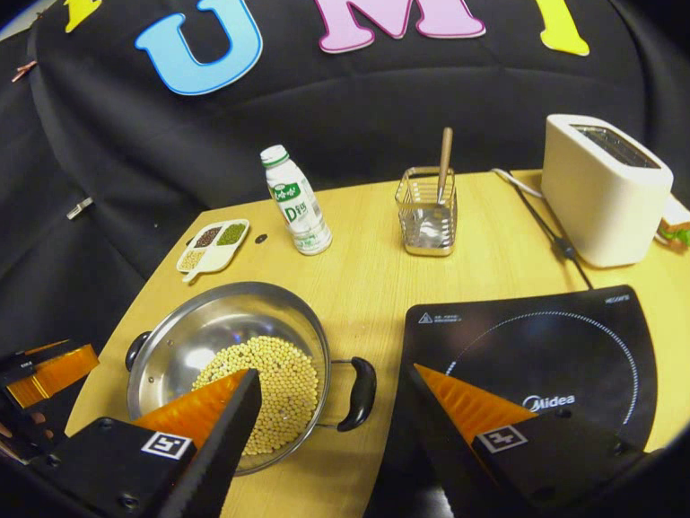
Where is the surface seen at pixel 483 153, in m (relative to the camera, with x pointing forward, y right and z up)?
(0.614, 0.350, 0.294)

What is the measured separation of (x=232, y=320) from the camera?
0.355m

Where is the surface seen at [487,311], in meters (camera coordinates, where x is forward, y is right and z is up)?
(0.265, 0.146, -0.062)

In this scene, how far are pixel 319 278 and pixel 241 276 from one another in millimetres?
164

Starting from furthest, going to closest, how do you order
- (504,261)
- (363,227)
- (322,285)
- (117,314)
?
(117,314) > (363,227) > (322,285) > (504,261)

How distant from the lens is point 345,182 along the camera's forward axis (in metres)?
0.745

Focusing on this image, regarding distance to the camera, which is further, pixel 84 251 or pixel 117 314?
pixel 117 314

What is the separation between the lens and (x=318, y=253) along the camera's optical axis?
49.2 cm

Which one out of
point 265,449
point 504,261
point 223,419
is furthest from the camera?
point 504,261

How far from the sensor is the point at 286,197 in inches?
16.13

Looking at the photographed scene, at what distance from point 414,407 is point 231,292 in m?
0.289

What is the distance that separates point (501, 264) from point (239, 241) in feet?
1.571

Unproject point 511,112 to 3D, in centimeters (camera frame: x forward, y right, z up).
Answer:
(51.1, 40.3, 38.4)

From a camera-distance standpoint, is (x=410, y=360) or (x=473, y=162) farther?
(x=473, y=162)

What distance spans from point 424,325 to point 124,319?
630 mm

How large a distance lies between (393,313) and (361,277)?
0.088 metres

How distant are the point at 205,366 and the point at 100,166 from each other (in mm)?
784

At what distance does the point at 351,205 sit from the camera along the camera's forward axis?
58.3 cm

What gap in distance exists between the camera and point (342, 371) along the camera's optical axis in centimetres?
30.4

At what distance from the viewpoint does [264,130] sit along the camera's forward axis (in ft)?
2.093

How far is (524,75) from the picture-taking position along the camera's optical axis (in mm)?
426

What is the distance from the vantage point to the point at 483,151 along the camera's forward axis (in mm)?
611

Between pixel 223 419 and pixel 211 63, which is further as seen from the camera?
pixel 211 63
